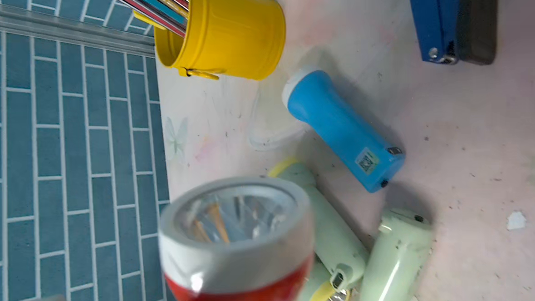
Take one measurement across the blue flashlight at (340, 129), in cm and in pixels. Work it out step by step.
Actual span ≈ 3.5 cm
Opposite edges: (326, 144), (357, 113)
Span in the image = √((357 - 326)² + (144 - 113)²) = 44 px
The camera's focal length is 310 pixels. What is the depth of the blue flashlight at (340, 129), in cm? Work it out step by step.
Distance = focal length × actual span / span in the image = 310 × 3.5 / 44 = 24.7 cm
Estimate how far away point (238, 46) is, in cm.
32.5
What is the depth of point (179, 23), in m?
0.321
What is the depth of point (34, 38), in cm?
59.0
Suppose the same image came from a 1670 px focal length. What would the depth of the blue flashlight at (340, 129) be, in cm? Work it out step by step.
Distance = focal length × actual span / span in the image = 1670 × 3.5 / 44 = 132.8 cm
